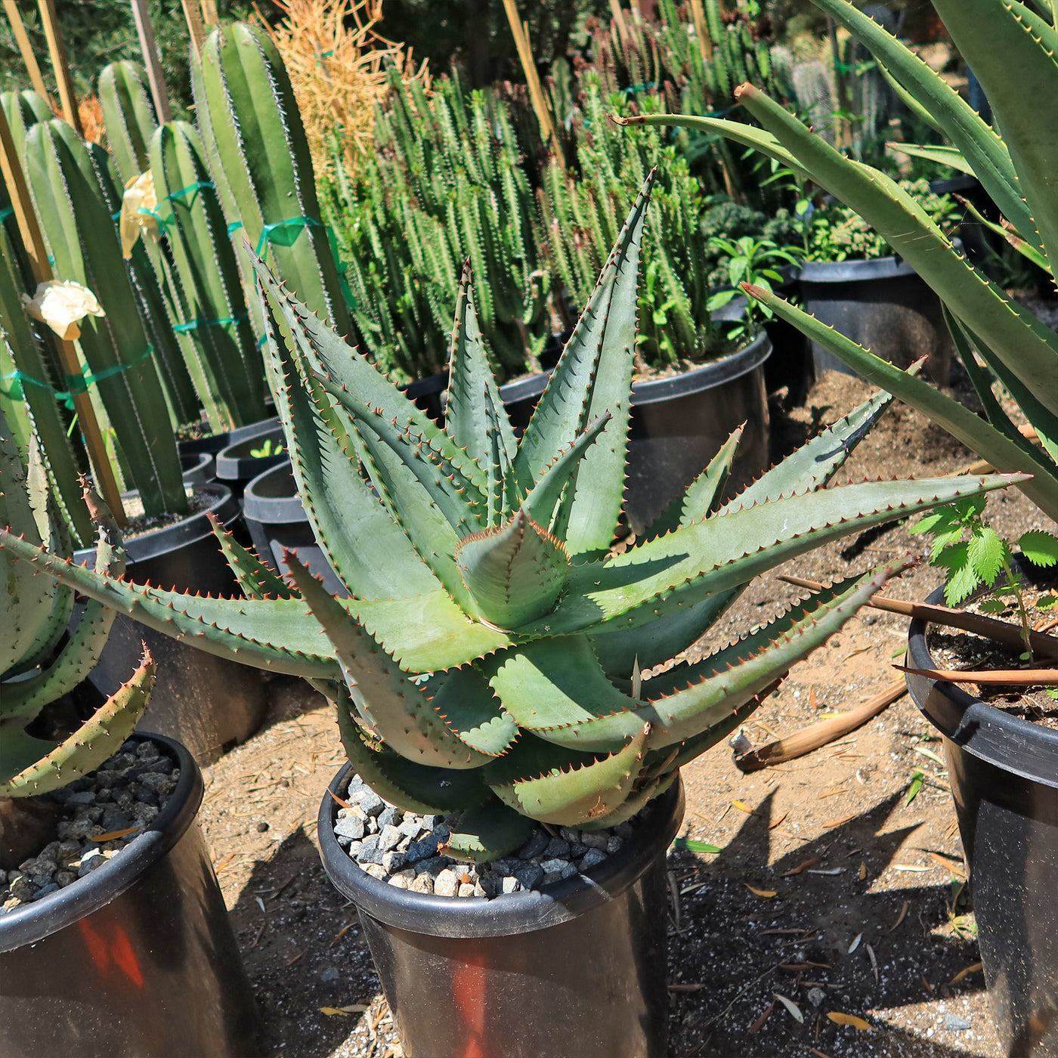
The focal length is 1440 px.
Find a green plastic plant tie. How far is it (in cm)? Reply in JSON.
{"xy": [209, 323], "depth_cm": 203.8}
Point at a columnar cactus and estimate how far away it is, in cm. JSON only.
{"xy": [119, 301], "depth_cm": 162.7}
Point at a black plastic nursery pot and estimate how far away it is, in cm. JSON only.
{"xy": [182, 668], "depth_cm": 154.7}
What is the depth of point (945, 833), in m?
1.221
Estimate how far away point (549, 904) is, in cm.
94.8
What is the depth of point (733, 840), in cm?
128.7
